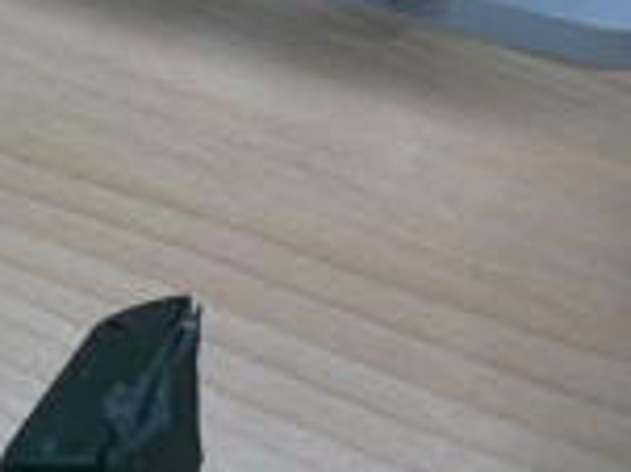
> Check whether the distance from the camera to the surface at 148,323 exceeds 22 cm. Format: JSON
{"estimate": false}
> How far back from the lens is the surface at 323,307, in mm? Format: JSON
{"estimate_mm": 197}
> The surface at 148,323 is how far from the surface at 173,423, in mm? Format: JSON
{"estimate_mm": 12}
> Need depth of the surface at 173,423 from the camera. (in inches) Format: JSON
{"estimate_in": 3.4}
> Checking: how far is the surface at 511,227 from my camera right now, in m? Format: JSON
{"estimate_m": 0.207}
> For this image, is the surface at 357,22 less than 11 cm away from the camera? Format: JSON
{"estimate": false}
